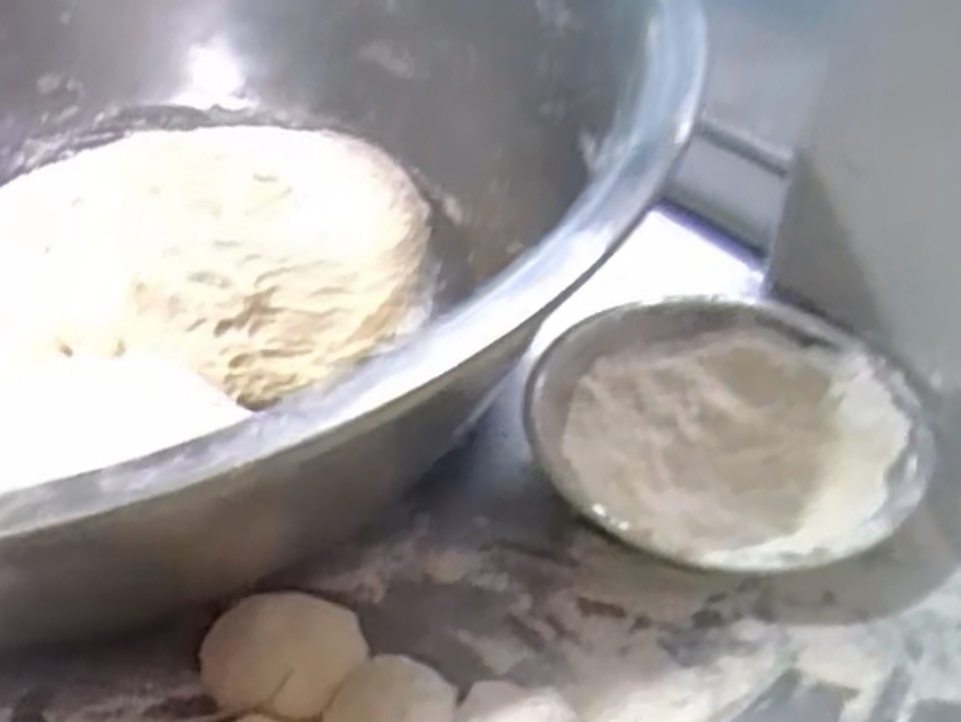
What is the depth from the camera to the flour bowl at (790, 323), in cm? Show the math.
Edge pixels: (524, 433), (934, 433)
Actual span across the view: about 19.4 cm
Span in pixels = 934 - 524 = 410 px
Focal length: about 1140 px
Distance = focal length * actual span / span in pixels = 1140 * 19.4 / 410 = 53.9 cm
